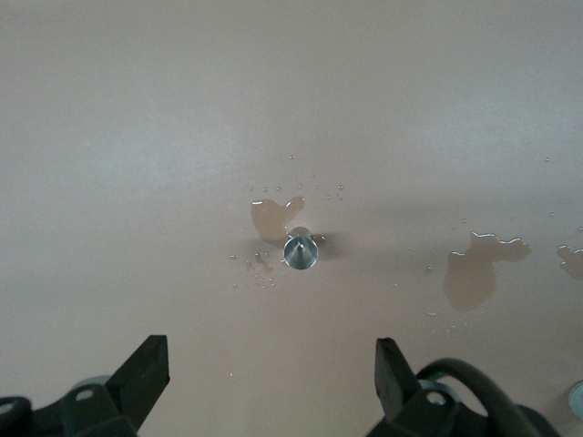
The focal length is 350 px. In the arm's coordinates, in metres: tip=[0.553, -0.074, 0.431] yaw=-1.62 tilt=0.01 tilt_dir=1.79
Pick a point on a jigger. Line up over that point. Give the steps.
Jigger: at (300, 252)
Spot straight below the gripper: (290, 244)
Offset right in the picture ≈ 0.014 m
Offset up in the picture ≈ -0.010 m
Picture right, in the arm's axes = (cos(yaw), sin(yaw)) = (cos(-1.62), sin(-1.62)) = (-0.049, -0.999)
Picture up, in the arm's axes = (-sin(yaw), cos(yaw)) = (0.999, -0.049)
Move = offset right * picture right + offset up * picture up = 0.014 * (-0.049, -0.999) + (-0.010) * (0.999, -0.049) = (-0.011, -0.013) m
Target = tip + move = (0.553, -0.074) + (-0.011, -0.013) = (0.542, -0.087) m
Distance to move = sqrt((-0.011)^2 + (-0.013)^2) = 0.017 m
Lined up before the move (within 0.02 m)? 0.017 < 0.02, so yes
